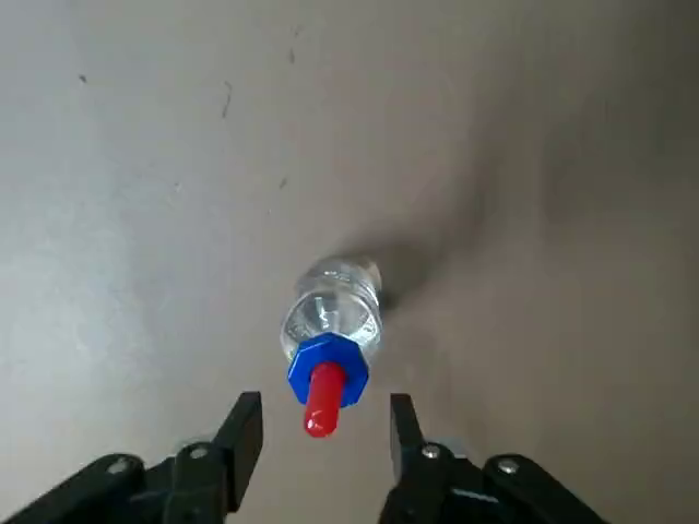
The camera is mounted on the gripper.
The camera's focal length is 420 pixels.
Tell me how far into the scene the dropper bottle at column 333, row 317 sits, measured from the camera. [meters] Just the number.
0.216
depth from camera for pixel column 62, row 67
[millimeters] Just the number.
246
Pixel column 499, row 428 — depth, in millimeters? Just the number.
319
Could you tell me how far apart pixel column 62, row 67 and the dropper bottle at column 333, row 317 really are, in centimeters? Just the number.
21.7
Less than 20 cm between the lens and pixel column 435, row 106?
nope
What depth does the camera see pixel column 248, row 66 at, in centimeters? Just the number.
24.7
